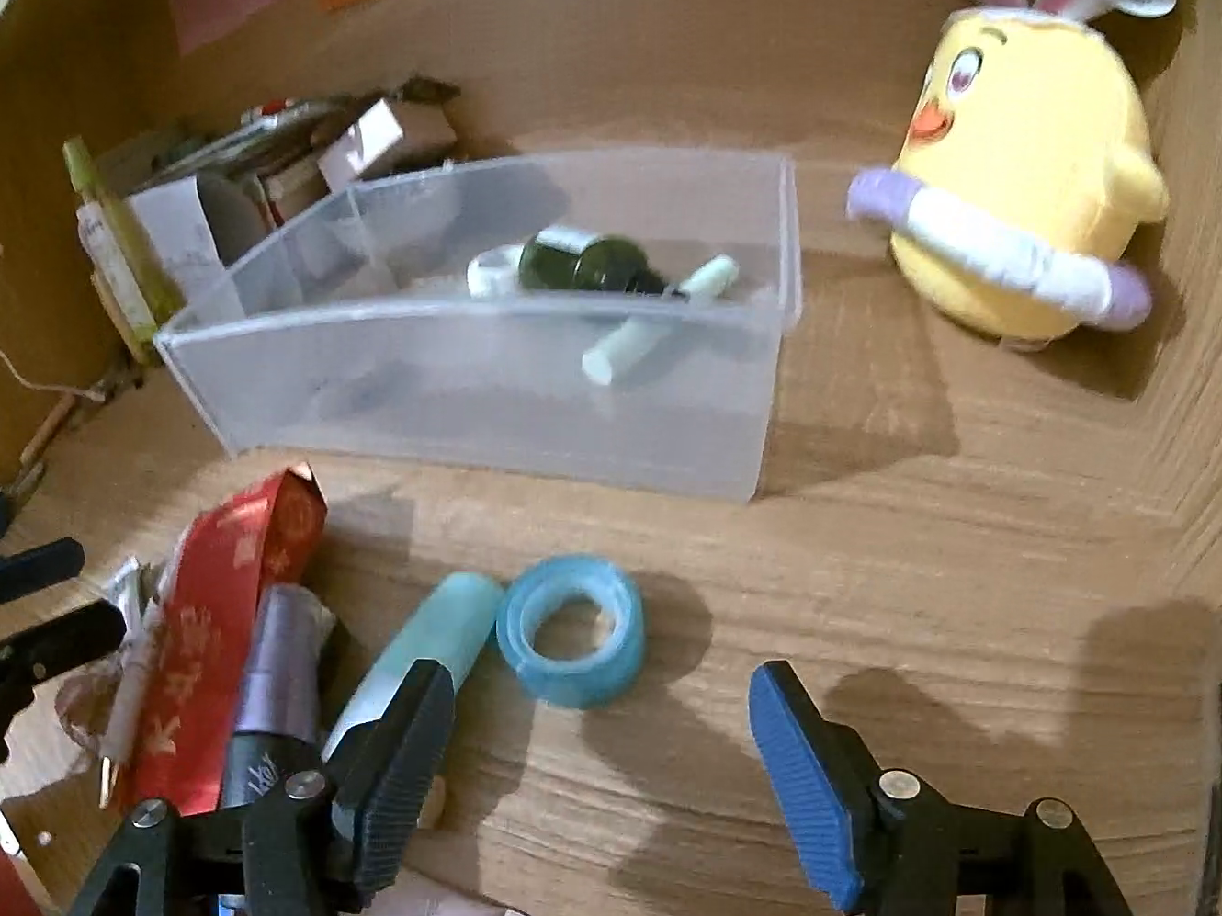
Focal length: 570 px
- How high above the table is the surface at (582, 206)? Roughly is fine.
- 0.05m
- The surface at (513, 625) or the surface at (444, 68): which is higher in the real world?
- the surface at (444, 68)
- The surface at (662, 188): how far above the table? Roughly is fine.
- 0.05m
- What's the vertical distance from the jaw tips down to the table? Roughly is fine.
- 0.02m
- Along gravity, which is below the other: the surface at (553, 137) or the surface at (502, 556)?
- the surface at (502, 556)
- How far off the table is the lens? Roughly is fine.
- 0.14m
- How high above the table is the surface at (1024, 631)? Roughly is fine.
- 0.00m
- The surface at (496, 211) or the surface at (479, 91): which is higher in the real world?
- the surface at (479, 91)
